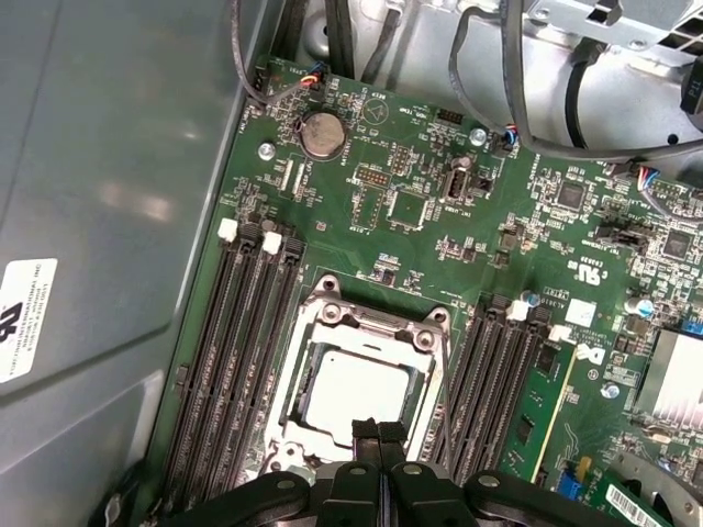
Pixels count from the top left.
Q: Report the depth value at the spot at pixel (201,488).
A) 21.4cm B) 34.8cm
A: A) 21.4cm
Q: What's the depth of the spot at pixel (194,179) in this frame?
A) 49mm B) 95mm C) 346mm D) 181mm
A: D) 181mm
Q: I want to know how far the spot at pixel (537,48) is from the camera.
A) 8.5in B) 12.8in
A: A) 8.5in
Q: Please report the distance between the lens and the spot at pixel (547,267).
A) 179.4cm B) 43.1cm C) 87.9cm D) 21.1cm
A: D) 21.1cm
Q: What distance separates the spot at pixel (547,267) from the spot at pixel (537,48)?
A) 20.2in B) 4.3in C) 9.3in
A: B) 4.3in
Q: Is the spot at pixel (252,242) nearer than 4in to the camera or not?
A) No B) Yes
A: A) No
